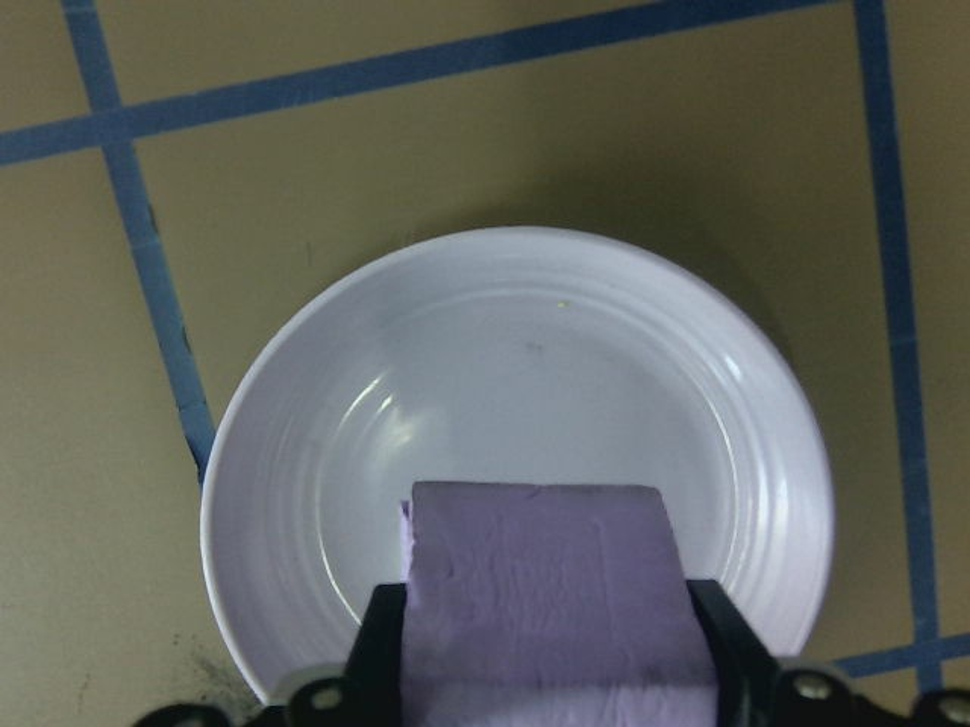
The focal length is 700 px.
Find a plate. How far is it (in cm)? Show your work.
Location: (516, 350)
Edge pixels: (206, 480), (818, 425)
Span in pixels = sqrt((818 - 206)^2 + (480 - 425)^2) = 614 px
Physical span: about 19.1 cm
Depth = focal length * physical span / span in pixels = 700 * 19.1 / 614 = 21.8 cm
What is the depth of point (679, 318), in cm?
22.5
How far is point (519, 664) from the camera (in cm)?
12.2
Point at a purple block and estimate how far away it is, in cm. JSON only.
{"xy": [544, 583], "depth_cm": 13.5}
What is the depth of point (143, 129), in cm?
22.0
